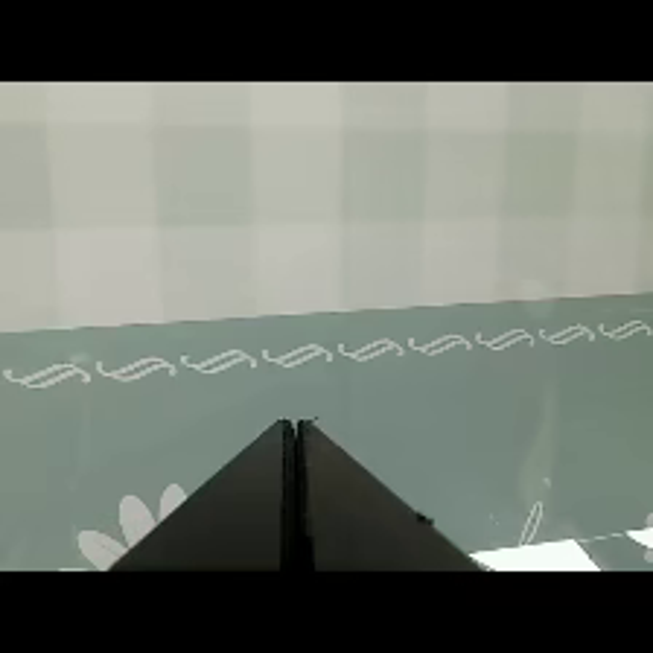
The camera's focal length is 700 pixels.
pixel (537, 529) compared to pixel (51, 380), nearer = pixel (51, 380)
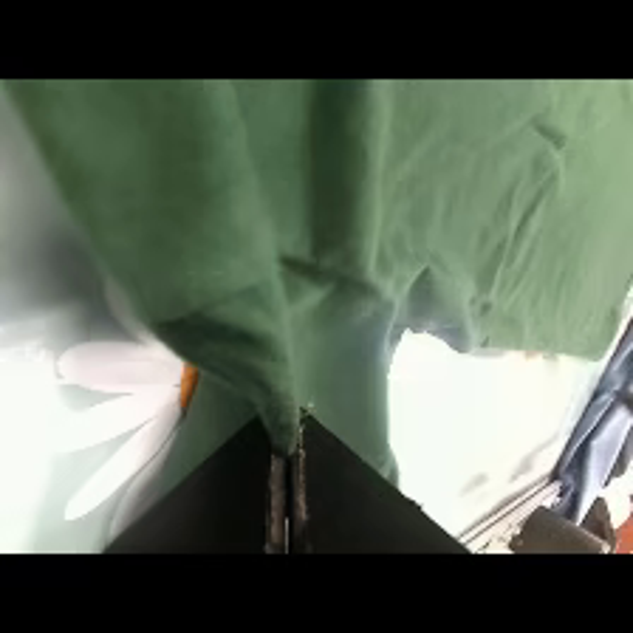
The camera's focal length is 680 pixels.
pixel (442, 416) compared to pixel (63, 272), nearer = pixel (63, 272)
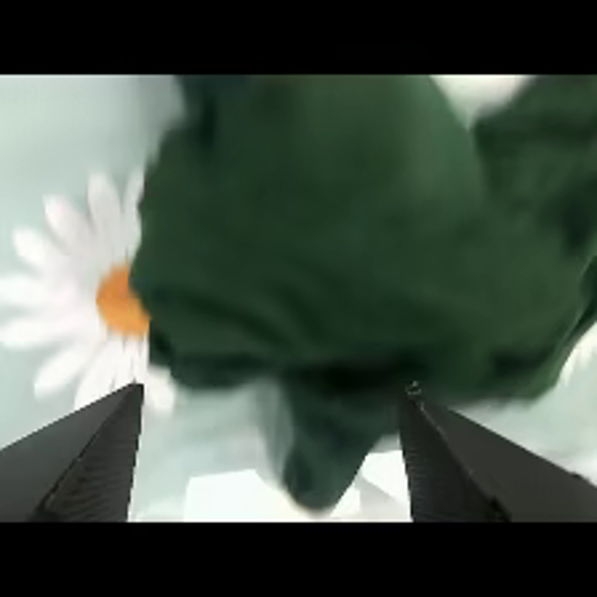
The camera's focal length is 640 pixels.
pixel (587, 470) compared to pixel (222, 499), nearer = pixel (222, 499)
